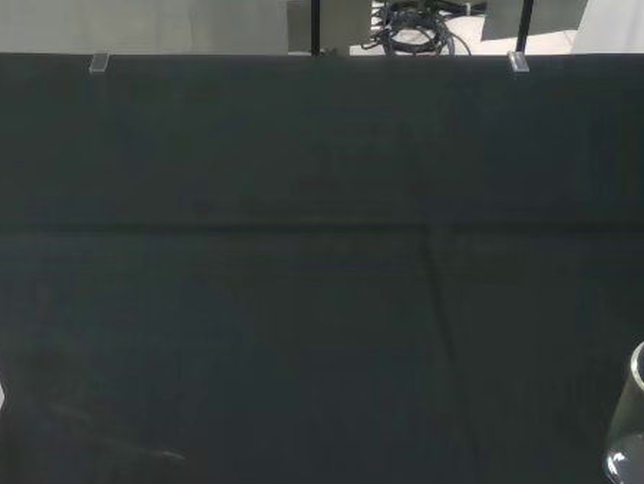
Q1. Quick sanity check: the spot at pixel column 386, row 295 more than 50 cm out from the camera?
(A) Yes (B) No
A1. A

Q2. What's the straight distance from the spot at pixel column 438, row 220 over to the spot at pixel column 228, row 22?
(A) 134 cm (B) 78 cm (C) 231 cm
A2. A

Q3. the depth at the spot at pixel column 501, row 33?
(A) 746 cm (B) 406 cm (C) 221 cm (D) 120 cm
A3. C

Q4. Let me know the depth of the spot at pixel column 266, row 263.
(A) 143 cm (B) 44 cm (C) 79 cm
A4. C

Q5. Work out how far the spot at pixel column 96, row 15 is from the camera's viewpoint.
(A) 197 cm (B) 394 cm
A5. A

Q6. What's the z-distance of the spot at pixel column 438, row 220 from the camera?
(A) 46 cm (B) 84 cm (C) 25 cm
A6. B

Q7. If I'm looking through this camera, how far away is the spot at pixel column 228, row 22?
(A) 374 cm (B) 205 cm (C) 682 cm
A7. B

